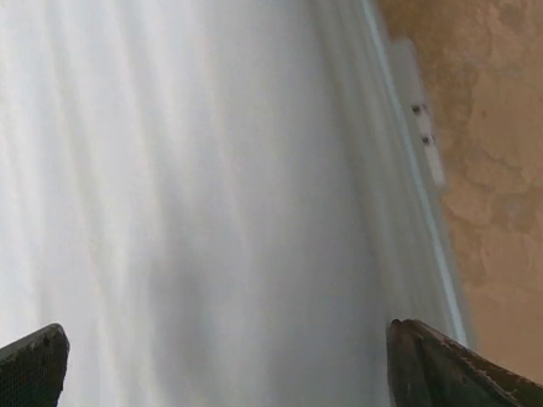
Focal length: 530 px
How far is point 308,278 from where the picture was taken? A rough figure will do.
16 cm
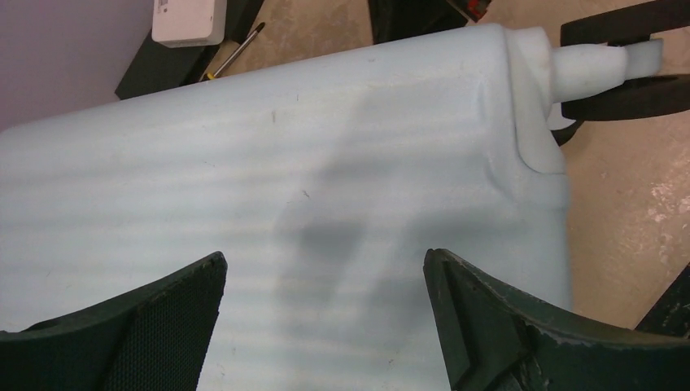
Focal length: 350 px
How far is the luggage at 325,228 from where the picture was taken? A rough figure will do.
18 cm
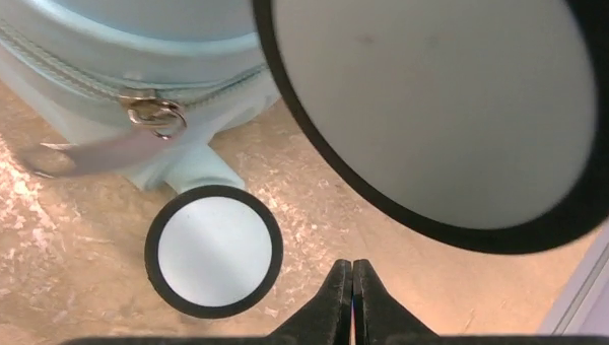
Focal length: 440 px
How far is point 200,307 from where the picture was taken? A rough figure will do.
18 cm
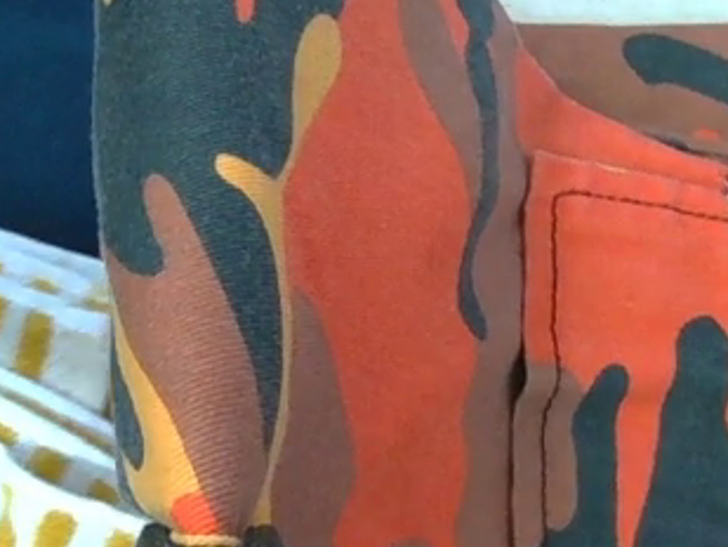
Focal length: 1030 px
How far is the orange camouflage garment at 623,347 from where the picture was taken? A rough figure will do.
24 cm
